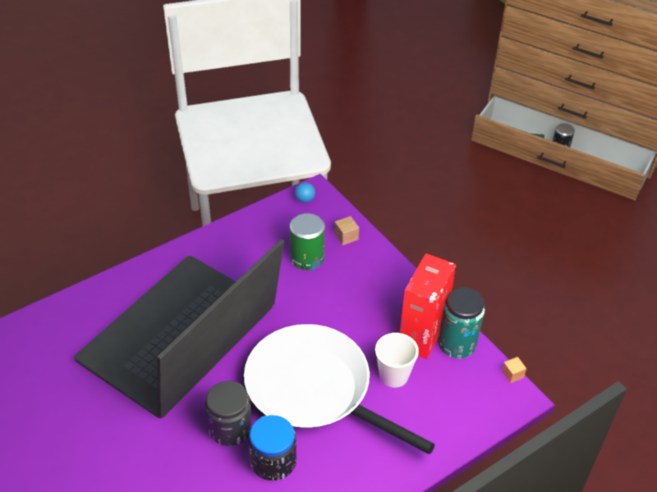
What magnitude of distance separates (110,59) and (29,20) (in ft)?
1.66

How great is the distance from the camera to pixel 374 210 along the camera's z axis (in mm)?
3419

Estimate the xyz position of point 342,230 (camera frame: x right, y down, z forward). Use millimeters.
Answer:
(30, -34, 2055)

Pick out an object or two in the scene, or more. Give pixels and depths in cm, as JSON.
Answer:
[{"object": "box", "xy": [426, 302], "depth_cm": 174.8}, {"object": "jar", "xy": [228, 413], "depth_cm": 164.8}]

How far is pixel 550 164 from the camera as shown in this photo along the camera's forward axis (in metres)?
3.56

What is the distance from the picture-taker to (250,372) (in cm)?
179.4

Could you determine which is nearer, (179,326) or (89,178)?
(179,326)

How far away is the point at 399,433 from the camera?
5.498ft

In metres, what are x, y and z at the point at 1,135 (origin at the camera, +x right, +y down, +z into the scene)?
(-1.298, -0.438, 3.674)

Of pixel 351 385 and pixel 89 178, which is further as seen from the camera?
pixel 89 178

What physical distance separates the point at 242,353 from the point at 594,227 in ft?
6.28

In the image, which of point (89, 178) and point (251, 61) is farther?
point (89, 178)

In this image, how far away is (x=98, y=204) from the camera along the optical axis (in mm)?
3415

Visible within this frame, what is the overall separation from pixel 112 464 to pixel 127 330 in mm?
300

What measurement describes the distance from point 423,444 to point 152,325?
0.62m

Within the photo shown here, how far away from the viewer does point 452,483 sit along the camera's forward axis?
265.5 cm

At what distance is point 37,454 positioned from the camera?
1.70 metres

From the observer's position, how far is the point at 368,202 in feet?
11.31
